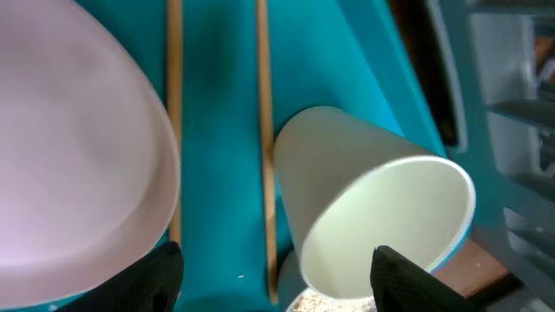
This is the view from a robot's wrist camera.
Query: Of the spot at pixel [479, 241] and the pale pink plate near [78, 148], which has the smaller depth?
Result: In the comparison between the spot at pixel [479, 241] and the pale pink plate near [78, 148], the closer to the camera is the pale pink plate near [78, 148].
Query: How far into the scene is the spot at pixel [512, 202], counting from the camera, in cm? Round it.
Result: In camera coordinates, the spot at pixel [512, 202] has a depth of 17 centimetres.
Query: Find out if the cup near [373, 216] is farther than 33 centimetres from the camera
True or false?
Result: false
Query: How far from the pale pink plate near [78, 148] is the cup near [373, 216], in cm? Round it.
Result: The actual distance between the cup near [373, 216] and the pale pink plate near [78, 148] is close to 16 centimetres.
Query: The spot at pixel [141, 63] — depth, in cm? Round it.
Result: The image puts the spot at pixel [141, 63] at a depth of 14 centimetres.
